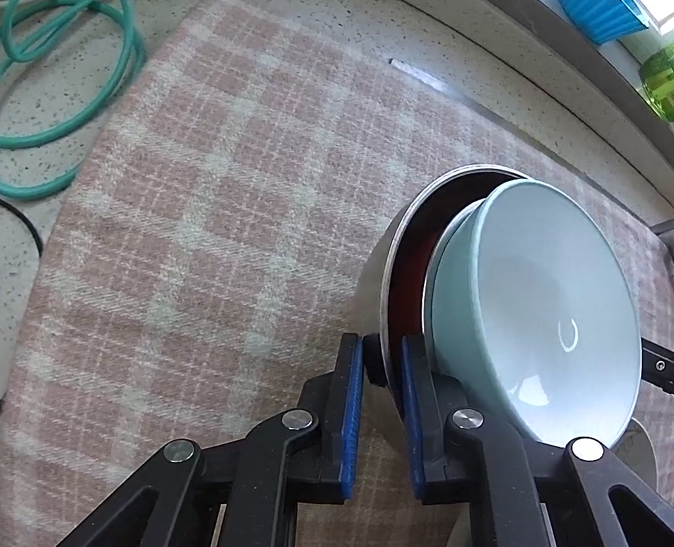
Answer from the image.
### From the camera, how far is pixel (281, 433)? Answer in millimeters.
Its depth is about 78 mm.

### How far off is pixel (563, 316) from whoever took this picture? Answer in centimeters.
About 14.6 cm from the camera.

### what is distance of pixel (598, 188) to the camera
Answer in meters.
I'd estimate 0.368 m.

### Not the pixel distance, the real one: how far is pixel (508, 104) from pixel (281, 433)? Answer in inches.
Around 14.9 in, point to point.

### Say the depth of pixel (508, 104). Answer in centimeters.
It's about 33.8 cm away.

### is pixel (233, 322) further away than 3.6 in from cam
Yep.

